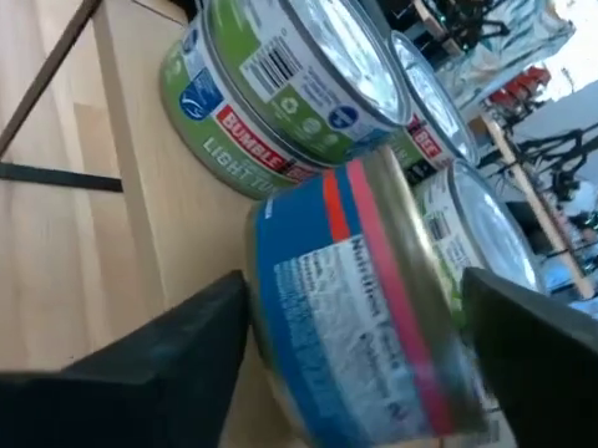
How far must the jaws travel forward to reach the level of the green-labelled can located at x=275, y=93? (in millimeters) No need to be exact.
44mm.

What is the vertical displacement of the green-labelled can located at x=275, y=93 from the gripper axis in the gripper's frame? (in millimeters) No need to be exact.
Up 49mm.

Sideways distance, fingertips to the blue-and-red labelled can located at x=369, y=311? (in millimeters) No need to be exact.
Right 3mm.

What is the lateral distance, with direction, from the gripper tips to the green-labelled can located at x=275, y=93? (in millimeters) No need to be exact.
Left 22mm.

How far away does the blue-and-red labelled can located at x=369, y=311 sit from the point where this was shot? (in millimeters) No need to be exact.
91mm.

